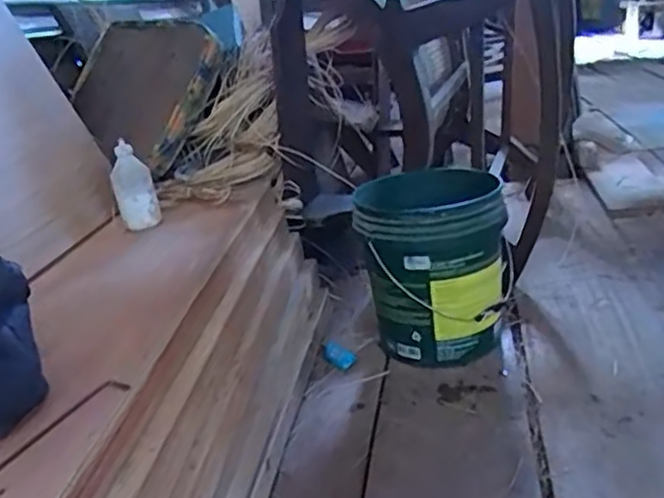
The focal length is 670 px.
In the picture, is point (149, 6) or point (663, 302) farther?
point (149, 6)

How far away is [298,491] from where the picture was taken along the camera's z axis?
3.480ft

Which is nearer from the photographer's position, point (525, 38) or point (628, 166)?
point (525, 38)

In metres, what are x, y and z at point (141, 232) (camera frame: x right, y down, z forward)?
(-0.373, -0.033, 1.309)

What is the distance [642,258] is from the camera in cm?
162.5

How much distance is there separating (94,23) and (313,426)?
139.8cm

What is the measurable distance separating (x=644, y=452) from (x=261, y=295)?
2.242 feet

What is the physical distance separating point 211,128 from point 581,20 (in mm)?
1346

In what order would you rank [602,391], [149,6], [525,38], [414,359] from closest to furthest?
1. [602,391]
2. [414,359]
3. [525,38]
4. [149,6]

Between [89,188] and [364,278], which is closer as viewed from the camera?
[89,188]

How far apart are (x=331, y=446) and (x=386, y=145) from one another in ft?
4.176

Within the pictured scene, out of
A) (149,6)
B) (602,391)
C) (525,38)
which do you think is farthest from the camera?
(149,6)

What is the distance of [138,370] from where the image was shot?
82.0 centimetres

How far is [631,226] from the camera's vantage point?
188.0cm

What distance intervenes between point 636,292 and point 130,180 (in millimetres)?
1115

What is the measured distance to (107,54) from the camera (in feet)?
5.726

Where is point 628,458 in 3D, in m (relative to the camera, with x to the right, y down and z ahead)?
(0.451, 0.318, 1.009)

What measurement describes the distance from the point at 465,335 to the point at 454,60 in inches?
34.91

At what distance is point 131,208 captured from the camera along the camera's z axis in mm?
1312

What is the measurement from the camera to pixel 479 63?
1739 mm

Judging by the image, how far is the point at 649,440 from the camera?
1.041 m

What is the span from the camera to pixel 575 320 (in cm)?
140.1

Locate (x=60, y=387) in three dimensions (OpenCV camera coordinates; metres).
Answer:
(-0.324, 0.166, 0.801)
